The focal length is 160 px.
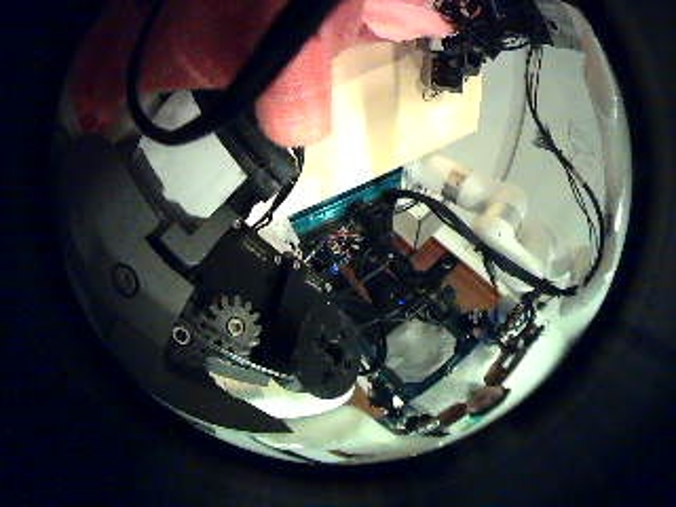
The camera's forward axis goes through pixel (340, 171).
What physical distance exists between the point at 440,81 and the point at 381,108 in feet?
0.447

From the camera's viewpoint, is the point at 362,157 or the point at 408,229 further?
the point at 408,229

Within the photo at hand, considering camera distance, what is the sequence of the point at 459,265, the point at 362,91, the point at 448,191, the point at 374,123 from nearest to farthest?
1. the point at 362,91
2. the point at 374,123
3. the point at 448,191
4. the point at 459,265

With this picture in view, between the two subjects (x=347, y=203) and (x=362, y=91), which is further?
(x=347, y=203)

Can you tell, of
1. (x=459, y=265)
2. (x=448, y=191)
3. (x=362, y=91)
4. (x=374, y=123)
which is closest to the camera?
(x=362, y=91)

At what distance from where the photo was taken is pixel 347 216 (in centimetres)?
40.1

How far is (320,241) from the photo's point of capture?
1.372ft

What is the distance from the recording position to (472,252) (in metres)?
1.112

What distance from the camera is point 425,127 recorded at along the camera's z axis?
1.129 ft

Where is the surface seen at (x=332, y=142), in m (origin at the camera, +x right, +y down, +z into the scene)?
(-0.012, -0.044, 0.246)

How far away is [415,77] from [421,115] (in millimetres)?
86

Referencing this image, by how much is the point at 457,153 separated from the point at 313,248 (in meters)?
1.220

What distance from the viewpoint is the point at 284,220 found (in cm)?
30.1

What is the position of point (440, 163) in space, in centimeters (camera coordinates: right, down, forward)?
(25.6, -1.9, 36.9)

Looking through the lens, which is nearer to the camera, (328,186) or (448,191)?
(328,186)

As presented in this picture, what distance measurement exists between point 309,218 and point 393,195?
24.8 cm

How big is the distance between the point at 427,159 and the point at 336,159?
27.2cm

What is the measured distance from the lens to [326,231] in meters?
0.395

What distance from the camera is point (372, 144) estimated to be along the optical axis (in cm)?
28.8

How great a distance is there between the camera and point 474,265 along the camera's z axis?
40.71 inches

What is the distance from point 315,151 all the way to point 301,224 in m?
0.188

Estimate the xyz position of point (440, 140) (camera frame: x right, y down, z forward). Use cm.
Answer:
(28.1, -8.6, 40.1)

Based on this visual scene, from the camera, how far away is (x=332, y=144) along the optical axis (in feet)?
0.812
